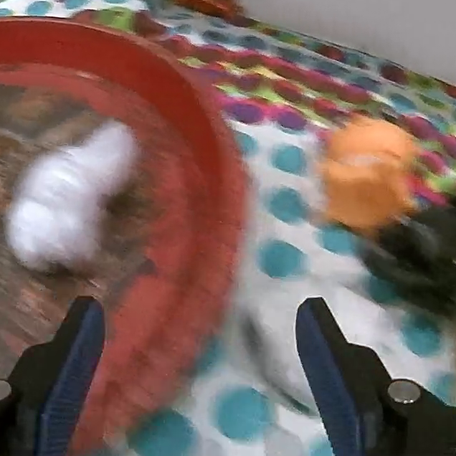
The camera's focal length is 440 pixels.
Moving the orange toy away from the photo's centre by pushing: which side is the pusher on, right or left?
Left.
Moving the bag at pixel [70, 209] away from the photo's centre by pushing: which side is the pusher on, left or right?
Right.
